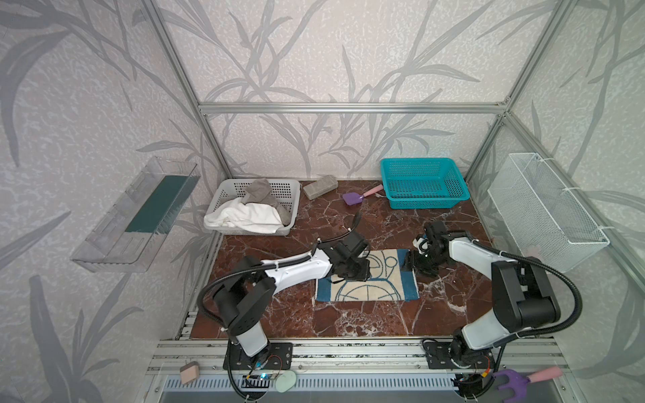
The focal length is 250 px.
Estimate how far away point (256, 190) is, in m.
1.072
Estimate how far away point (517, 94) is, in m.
0.918
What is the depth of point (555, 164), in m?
0.775
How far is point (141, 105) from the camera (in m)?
0.725
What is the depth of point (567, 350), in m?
0.758
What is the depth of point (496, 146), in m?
1.075
